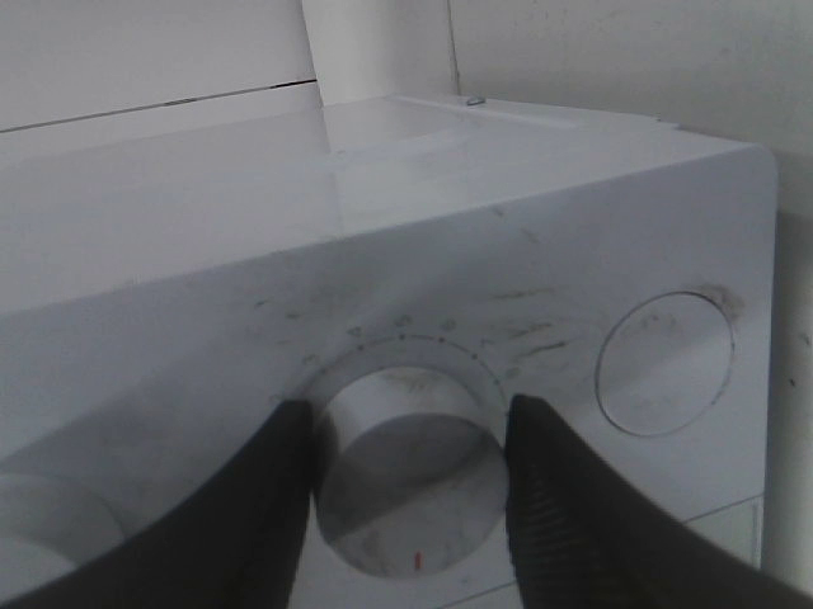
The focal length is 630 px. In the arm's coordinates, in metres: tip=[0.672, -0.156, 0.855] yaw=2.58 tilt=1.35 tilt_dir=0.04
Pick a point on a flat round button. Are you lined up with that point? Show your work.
Flat round button: pixel (665, 364)
Spot straight below the gripper: (406, 445)
Offset right in the image ≈ -0.006 m, ignoring height (the point only appears right of the landing spot because of the viewpoint)
Offset up in the image ≈ -0.011 m, ignoring height (the point only appears above the landing spot because of the viewpoint)
Image right, in the arm's axes = (cos(yaw), sin(yaw)) = (cos(2.58), sin(2.58)) = (-0.846, 0.533)
Image up, in the arm's axes = (-sin(yaw), cos(yaw)) = (-0.533, -0.846)
Move = offset right × image right + offset up × image up = -0.006 × (-0.846, 0.533) + (-0.011) × (-0.533, -0.846) = (0.011, 0.006) m
New position = tip + move = (0.672, -0.156) + (0.011, 0.006) = (0.683, -0.150) m
Length of the move = √(0.011² + 0.006²) = 0.013 m
Lined up (within 0.02 m)? 0.013 < 0.02, so yes
